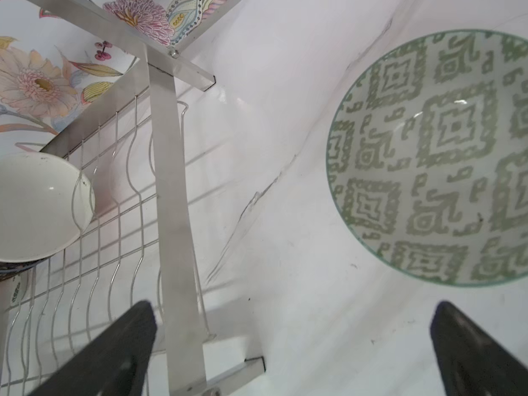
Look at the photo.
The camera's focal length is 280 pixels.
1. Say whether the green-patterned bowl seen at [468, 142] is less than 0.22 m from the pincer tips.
Yes.
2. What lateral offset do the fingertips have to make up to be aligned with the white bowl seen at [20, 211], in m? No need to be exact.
0.30 m to the left.
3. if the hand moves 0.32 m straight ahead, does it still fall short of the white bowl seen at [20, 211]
No.
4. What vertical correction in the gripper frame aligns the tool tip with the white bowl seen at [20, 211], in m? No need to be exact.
0.10 m down.
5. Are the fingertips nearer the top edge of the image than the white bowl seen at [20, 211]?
No.
